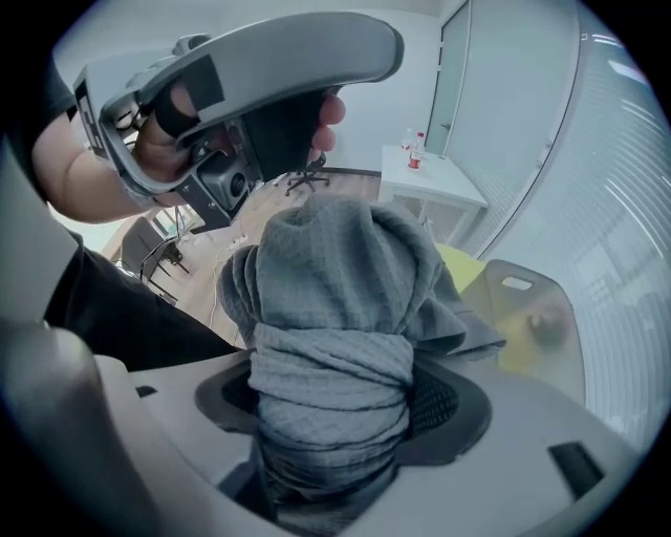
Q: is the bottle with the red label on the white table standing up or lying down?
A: it's standing upright.
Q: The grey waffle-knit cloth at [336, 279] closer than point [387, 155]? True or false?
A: true
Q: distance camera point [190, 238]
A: 173.1 cm
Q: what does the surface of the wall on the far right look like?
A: it has lots of thin horizontal lines, like blinds behind glass.
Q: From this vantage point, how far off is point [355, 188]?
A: 211.5 cm
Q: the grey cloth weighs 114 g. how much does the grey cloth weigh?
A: 114 g
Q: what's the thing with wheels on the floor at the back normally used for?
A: sitting on
